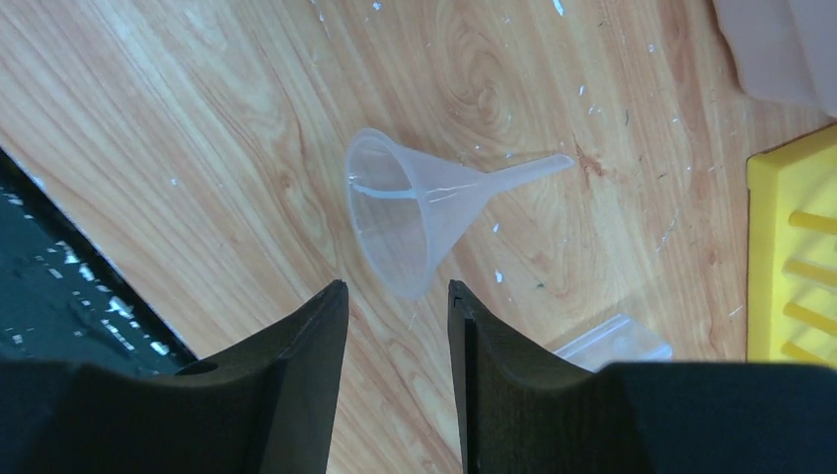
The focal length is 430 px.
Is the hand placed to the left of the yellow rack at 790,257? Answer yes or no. Yes
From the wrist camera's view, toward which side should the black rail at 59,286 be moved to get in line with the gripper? right
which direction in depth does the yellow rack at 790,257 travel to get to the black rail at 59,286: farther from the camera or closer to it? closer
